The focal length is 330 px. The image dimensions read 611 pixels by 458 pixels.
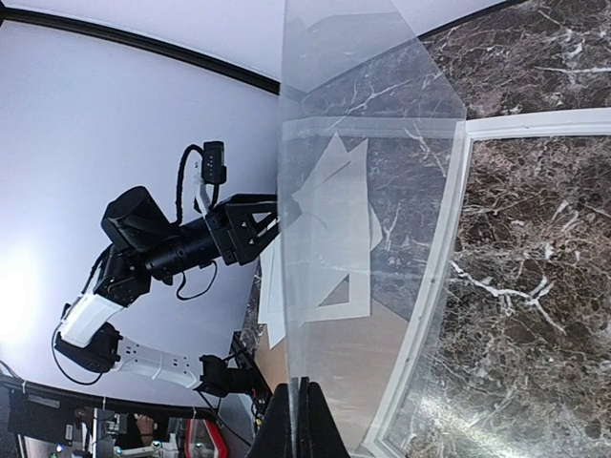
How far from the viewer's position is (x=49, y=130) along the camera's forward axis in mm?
650

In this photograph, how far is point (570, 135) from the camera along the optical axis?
23.4cm

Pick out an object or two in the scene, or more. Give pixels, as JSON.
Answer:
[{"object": "clear sheet", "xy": [353, 191]}]

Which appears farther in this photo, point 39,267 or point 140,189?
point 39,267

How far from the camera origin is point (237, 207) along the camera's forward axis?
34.8cm

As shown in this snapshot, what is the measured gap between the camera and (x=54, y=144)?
662 mm

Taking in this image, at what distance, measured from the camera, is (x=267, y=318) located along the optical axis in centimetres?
74.3

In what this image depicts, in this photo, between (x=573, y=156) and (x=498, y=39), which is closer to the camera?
(x=573, y=156)

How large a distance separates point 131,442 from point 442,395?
1.415m

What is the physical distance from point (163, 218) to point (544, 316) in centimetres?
42.1

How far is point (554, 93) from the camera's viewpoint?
252 millimetres

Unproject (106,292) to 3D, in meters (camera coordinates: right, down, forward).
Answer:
(-0.265, 0.087, 0.397)

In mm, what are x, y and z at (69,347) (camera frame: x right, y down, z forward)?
(-398, 207, 451)

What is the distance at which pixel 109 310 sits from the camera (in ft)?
1.387

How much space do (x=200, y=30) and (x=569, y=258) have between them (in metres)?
0.813

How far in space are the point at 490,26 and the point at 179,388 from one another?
1111 mm

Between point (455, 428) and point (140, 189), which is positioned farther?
point (140, 189)

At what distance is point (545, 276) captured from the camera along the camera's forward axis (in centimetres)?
24.2
